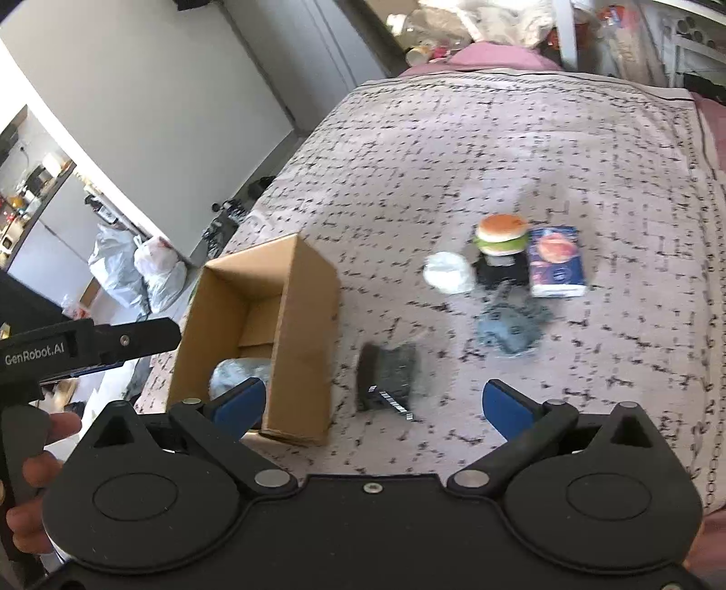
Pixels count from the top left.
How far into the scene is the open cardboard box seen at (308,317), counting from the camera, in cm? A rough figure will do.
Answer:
It's 32 cm away.
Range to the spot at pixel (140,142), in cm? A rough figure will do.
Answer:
Somewhere near 103 cm.
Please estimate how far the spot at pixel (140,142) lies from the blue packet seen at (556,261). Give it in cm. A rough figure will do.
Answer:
About 148 cm, straight-line.
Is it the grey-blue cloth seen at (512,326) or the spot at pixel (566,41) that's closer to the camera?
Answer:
The grey-blue cloth seen at (512,326) is nearer the lens.
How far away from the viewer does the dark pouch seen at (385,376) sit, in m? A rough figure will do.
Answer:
0.29 m or so.
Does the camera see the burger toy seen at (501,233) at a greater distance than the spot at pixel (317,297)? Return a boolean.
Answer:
False
